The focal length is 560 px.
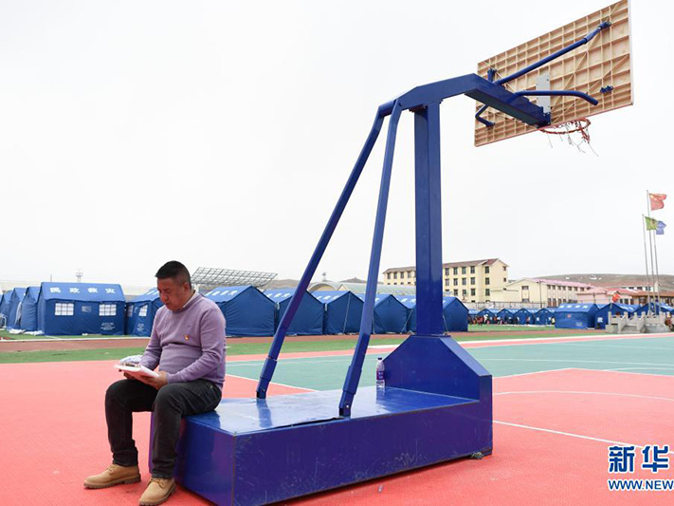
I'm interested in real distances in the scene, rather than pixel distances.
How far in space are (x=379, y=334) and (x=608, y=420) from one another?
82.5 ft

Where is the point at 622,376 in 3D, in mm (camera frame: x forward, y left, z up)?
(10540, -5402, -2335)

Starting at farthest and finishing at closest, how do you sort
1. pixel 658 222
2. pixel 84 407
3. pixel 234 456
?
pixel 658 222 > pixel 84 407 > pixel 234 456

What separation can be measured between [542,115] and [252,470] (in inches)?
196

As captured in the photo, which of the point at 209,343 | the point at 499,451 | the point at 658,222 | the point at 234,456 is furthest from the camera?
the point at 658,222

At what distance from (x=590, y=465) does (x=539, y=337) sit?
976 inches

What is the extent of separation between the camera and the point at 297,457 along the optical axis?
3.50 metres

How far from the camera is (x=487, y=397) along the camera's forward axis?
4.69 m

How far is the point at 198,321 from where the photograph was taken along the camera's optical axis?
3915 mm

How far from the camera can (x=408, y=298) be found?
115 feet

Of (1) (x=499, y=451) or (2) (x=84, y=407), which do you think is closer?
(1) (x=499, y=451)

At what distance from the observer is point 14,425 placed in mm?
5680

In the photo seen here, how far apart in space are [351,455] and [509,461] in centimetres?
144

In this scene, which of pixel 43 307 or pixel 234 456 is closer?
pixel 234 456

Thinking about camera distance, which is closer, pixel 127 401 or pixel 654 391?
pixel 127 401

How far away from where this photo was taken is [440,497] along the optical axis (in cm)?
356

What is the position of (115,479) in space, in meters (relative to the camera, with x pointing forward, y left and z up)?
(3.79, 1.49, -1.52)

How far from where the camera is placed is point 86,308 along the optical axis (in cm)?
2648

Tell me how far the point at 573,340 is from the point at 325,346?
11.8 meters

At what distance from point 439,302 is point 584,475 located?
1773 millimetres

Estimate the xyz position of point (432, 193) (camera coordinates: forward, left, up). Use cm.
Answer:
(519, -89, 55)

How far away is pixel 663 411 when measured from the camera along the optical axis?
670 cm

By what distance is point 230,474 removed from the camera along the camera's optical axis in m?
3.24
